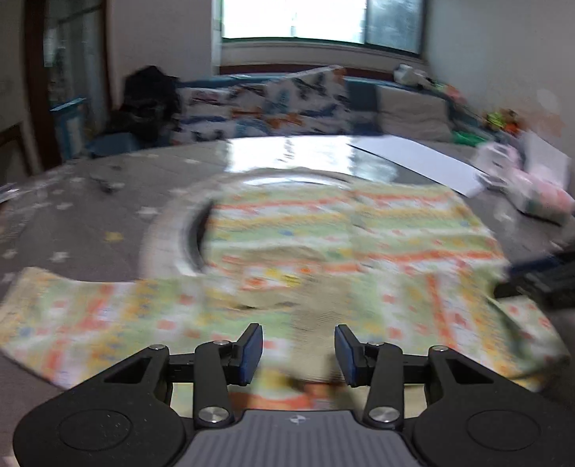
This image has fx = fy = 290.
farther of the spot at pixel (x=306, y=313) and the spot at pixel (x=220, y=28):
spot at pixel (x=220, y=28)
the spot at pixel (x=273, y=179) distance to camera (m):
0.43
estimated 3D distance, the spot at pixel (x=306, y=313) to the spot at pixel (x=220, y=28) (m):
2.92
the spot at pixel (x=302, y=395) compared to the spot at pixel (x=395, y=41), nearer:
spot at pixel (x=302, y=395)
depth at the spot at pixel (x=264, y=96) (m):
1.79
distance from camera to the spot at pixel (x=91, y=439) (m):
0.04
